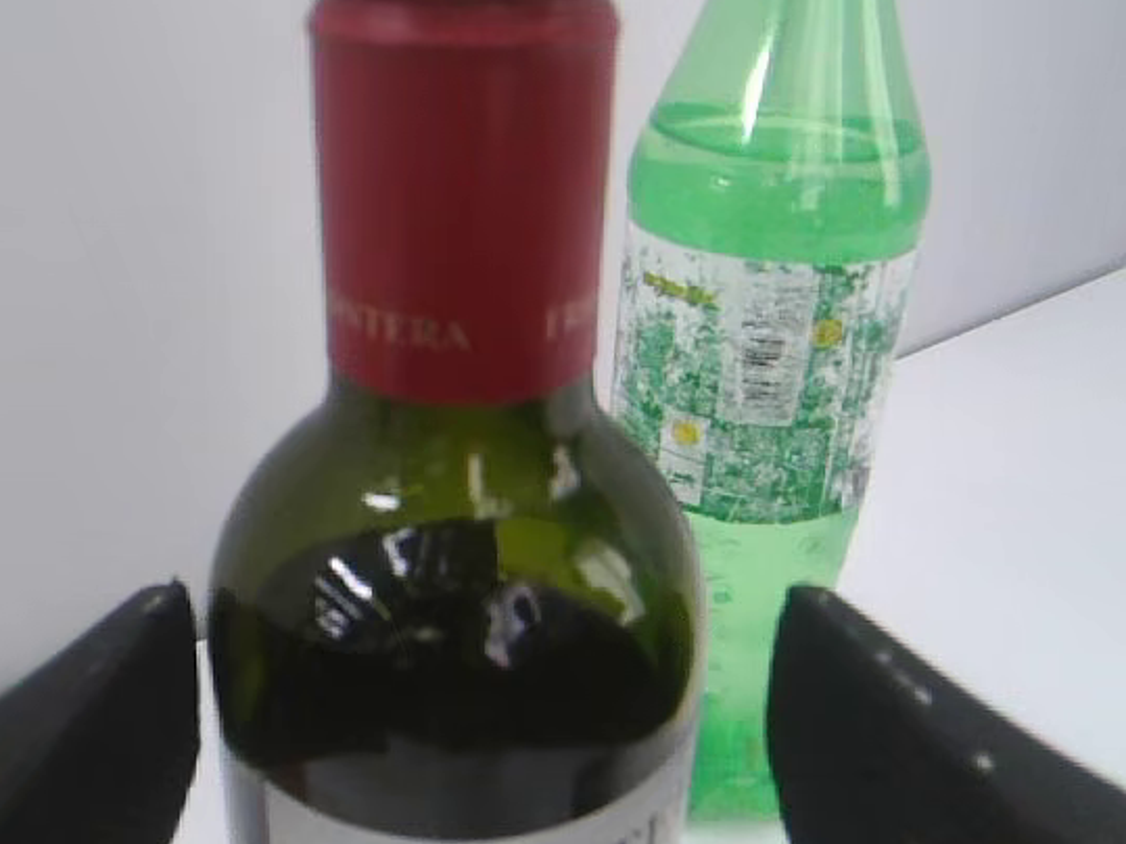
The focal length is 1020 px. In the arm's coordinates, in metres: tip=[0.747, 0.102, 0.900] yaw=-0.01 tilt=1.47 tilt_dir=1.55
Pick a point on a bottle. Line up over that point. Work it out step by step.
Bottle: at (780, 170)
Going straight down, the gripper lands at: (482, 667)
Error right in the picture ≈ 0.052 m
Error up in the picture ≈ 0.101 m
Picture right, in the arm's axes = (cos(yaw), sin(yaw)) = (cos(-0.01), sin(-0.01)) = (1.000, -0.010)
Picture up, in the arm's axes = (-sin(yaw), cos(yaw)) = (0.010, 1.000)
Move = error right · picture right + error up · picture up = 0.052 · (1.000, -0.010) + 0.101 · (0.010, 1.000) = (0.053, 0.100) m
New position = tip + move = (0.747, 0.102) + (0.053, 0.100) = (0.800, 0.202) m
Distance to move = √(0.053² + 0.100²) = 0.113 m
Lined up before the move (within 0.02 m)? 0.113 ≥ 0.02, so no
